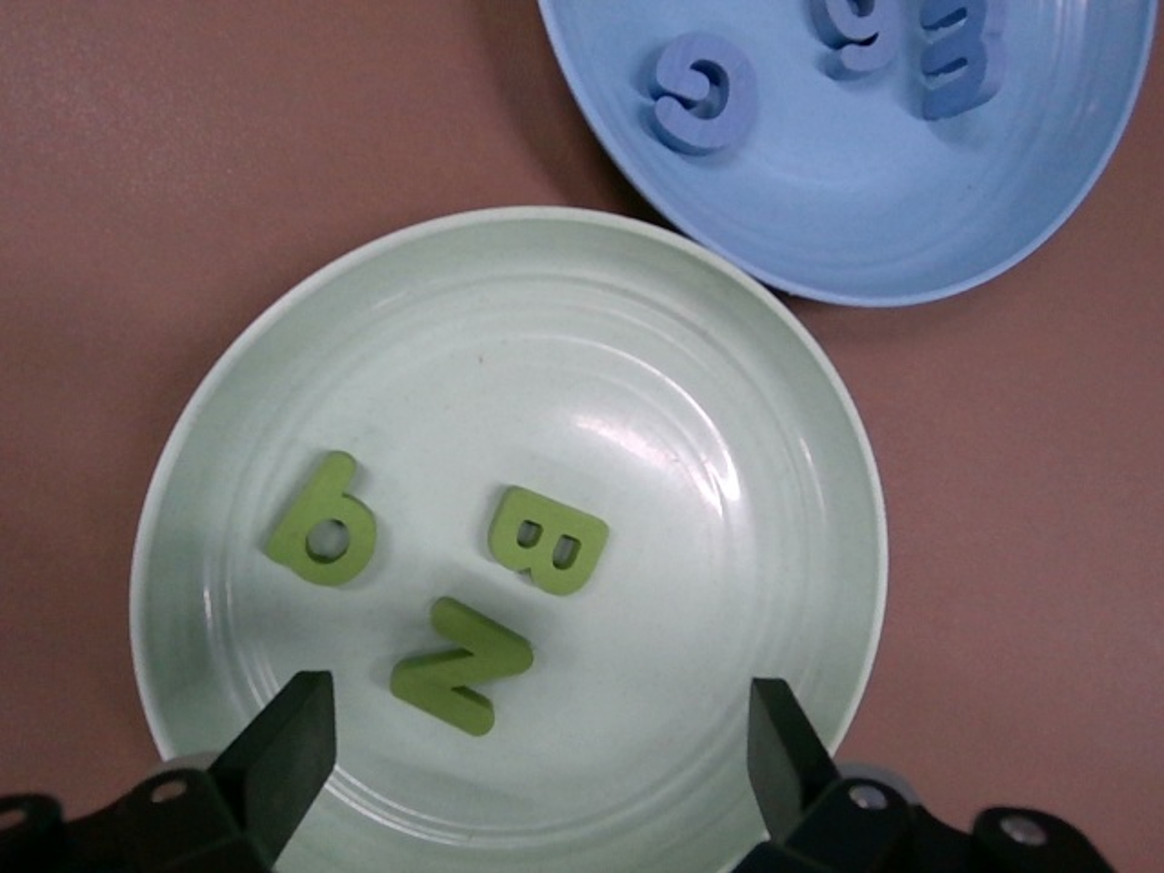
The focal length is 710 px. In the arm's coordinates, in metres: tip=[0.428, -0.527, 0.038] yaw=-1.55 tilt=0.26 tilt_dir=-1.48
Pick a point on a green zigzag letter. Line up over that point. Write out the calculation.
Green zigzag letter: at (433, 682)
Spot straight below the gripper: (520, 661)
Error right in the image ≈ -0.024 m
Error up in the image ≈ -0.004 m
Image right, in the arm's axes = (cos(yaw), sin(yaw)) = (cos(-1.55), sin(-1.55)) = (0.021, -1.000)
Image up, in the arm's axes = (-sin(yaw), cos(yaw)) = (1.000, 0.021)
Move = error right × image right + error up × image up = -0.024 × (0.021, -1.000) + (-0.004) × (1.000, 0.021) = (-0.005, 0.024) m
Goal = tip + move = (0.428, -0.527) + (-0.005, 0.024) = (0.423, -0.503) m
Length of the move = √((-0.005)² + 0.024²) = 0.025 m
Lined up to begin with (within 0.02 m)? 0.025 ≥ 0.02, so no
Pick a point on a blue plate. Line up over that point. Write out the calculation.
Blue plate: at (846, 199)
Spot straight below the gripper: (520, 661)
Error right in the image ≈ 0.107 m
Error up in the image ≈ 0.132 m
Image right, in the arm's axes = (cos(yaw), sin(yaw)) = (cos(-1.55), sin(-1.55)) = (0.021, -1.000)
Image up, in the arm's axes = (-sin(yaw), cos(yaw)) = (1.000, 0.021)
Move = error right × image right + error up × image up = 0.107 × (0.021, -1.000) + 0.132 × (1.000, 0.021) = (0.134, -0.104) m
Goal = tip + move = (0.428, -0.527) + (0.134, -0.104) = (0.562, -0.631) m
Length of the move = √(0.134² + (-0.104)²) = 0.170 m
Lined up to begin with (within 0.02 m)? 0.170 ≥ 0.02, so no
